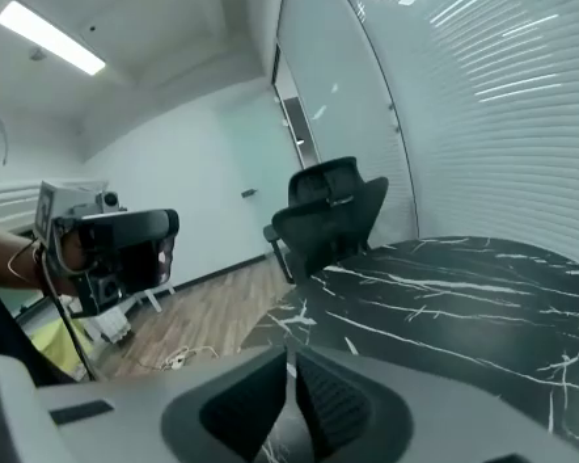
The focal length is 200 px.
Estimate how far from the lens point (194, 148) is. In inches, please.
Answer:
90.9 inches
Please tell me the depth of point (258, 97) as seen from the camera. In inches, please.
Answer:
92.1 inches
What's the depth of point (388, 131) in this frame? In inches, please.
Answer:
29.7 inches
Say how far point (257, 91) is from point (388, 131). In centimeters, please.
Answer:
227.6 centimeters
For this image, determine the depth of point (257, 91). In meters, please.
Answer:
2.323 meters
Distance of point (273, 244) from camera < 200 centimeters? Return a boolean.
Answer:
true
